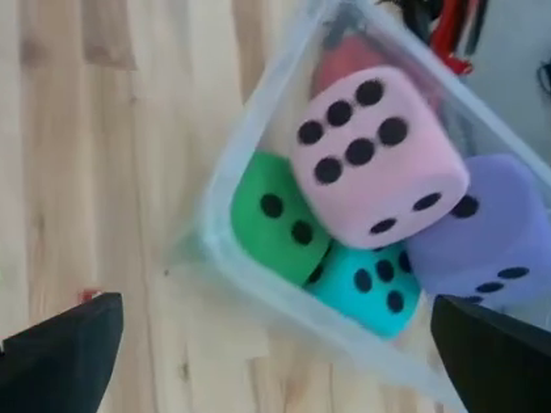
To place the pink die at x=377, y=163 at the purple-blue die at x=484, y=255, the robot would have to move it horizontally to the right in the image.
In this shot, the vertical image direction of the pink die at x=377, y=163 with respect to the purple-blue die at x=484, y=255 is up.
